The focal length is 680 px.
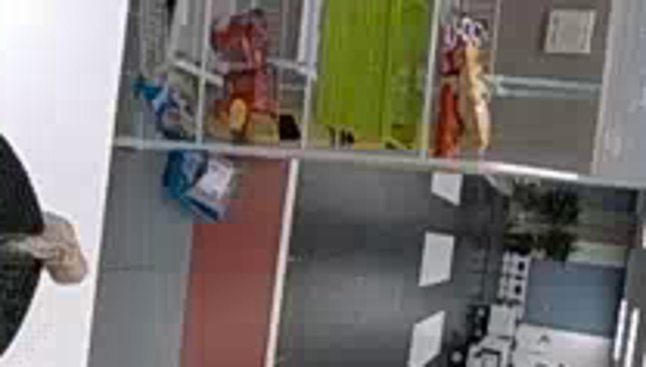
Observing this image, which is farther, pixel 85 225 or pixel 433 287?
pixel 433 287

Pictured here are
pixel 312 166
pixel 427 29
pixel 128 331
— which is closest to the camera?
pixel 427 29

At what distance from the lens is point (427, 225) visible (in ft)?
22.402

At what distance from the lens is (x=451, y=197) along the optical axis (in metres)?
7.996

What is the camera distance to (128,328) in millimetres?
2138

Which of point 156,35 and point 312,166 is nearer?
point 156,35

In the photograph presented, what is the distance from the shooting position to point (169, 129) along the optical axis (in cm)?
172.5

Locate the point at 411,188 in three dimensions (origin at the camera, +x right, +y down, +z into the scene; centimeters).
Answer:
(75.2, 5.2, 594.5)

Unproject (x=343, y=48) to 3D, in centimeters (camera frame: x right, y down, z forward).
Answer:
(4.1, -30.5, 157.7)

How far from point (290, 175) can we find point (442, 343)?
18.991 ft

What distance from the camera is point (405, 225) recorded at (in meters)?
5.920

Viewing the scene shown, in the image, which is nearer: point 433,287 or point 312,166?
point 312,166

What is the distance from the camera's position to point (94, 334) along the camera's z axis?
197.5 centimetres

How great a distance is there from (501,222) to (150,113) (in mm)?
11342

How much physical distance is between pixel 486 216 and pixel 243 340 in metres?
8.517

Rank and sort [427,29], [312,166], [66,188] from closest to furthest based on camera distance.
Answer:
[66,188]
[427,29]
[312,166]

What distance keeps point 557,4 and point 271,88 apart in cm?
91.9

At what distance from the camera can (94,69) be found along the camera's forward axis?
611 millimetres

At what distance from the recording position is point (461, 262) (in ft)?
30.097

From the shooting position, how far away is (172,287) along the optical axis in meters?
2.366

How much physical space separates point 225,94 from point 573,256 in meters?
12.623

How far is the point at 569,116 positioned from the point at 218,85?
40.92 inches

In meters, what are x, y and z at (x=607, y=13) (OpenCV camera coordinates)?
(0.802, -0.476, 2.031)
